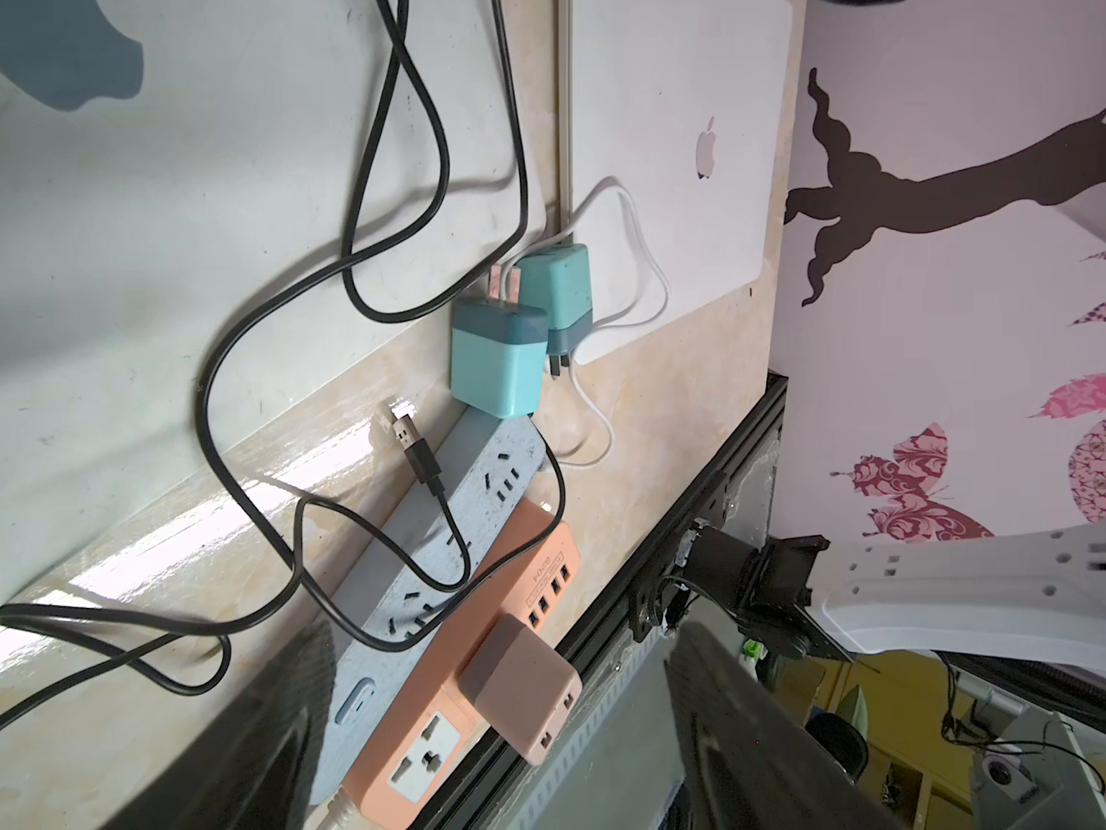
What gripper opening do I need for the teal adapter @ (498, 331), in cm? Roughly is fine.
4 cm
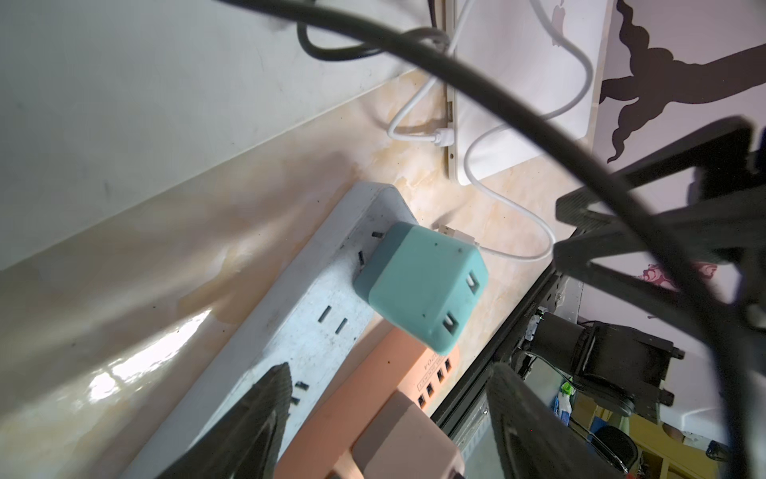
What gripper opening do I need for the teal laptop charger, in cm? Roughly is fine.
5 cm
